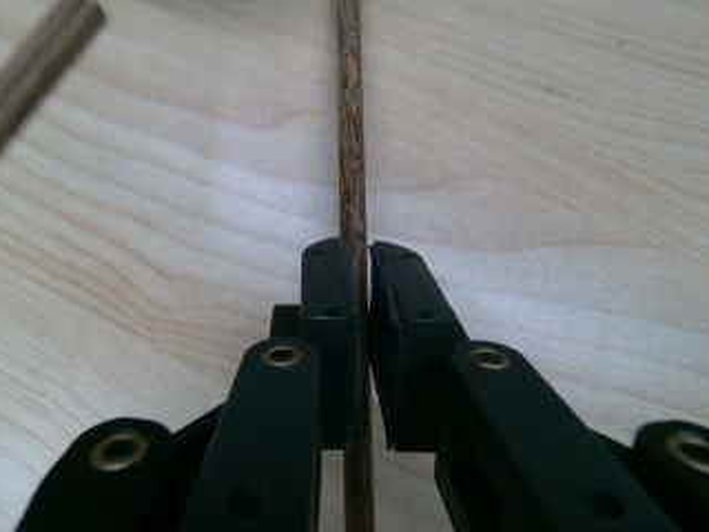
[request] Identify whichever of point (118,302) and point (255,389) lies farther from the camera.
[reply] Point (118,302)
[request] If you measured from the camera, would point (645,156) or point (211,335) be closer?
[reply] Point (211,335)
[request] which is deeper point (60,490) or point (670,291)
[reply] Point (670,291)
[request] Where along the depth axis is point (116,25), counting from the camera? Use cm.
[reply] 15.7 centimeters
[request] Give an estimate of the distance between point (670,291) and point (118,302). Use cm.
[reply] 15.3 centimeters
